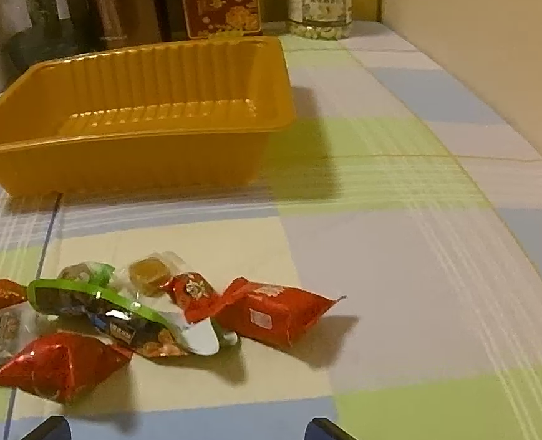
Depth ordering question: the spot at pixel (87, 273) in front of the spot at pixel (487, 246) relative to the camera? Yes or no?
yes
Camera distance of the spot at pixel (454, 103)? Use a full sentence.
The camera is separated from the spot at pixel (454, 103) by 0.504 m.
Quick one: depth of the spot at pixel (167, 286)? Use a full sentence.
Relative to the camera, the spot at pixel (167, 286) sits at a depth of 0.254 m.
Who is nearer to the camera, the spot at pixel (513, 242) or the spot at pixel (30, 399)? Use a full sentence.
Comparing how far the spot at pixel (513, 242) and the spot at pixel (30, 399) are from the camera, the nearer is the spot at pixel (30, 399).
